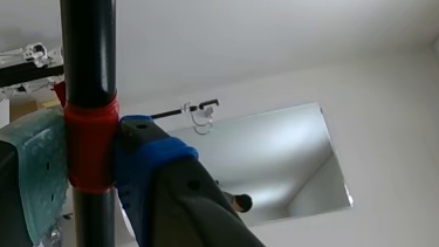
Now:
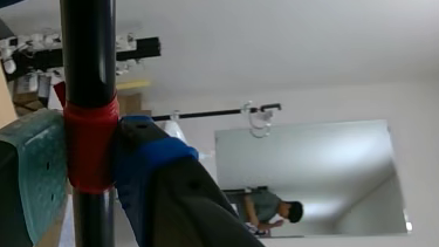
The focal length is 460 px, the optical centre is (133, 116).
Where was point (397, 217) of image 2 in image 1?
[340, 193]
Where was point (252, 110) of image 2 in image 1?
[192, 109]
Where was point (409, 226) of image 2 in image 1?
[351, 200]
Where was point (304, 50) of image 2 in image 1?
[235, 46]
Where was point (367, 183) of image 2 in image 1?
[308, 165]
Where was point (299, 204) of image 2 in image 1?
[247, 196]
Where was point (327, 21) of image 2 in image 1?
[251, 16]
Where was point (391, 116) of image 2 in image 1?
[322, 99]
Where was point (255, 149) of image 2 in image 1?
[201, 146]
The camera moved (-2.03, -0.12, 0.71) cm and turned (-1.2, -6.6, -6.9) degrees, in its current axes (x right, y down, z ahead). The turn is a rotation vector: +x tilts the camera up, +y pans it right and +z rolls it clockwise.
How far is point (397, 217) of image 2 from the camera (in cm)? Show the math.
In image 1: (340, 193)
Lens distortion: small
Without the rotation = (340, 193) rotated by (1.2, 6.6, 6.9) degrees = (395, 216)
Disparity in x = 395 − 397 = -2 px, too small to triangulate
Depth ≈ 266.9 cm
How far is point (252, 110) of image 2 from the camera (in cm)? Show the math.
In image 1: (192, 109)
Lens distortion: small
Without the rotation = (192, 109) rotated by (1.2, 6.6, 6.9) degrees = (248, 110)
Disparity in x = 248 − 252 = -4 px, too small to triangulate
Depth ≈ 284.6 cm
